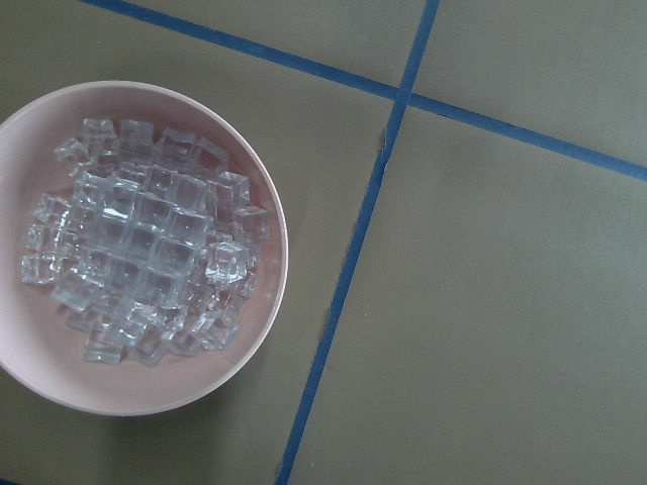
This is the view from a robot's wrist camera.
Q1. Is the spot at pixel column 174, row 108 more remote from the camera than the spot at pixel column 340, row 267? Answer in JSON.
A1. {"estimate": false}

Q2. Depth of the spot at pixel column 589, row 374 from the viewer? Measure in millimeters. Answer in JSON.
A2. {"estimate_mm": 389}

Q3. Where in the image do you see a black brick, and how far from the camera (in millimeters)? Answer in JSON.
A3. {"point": null, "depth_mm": null}

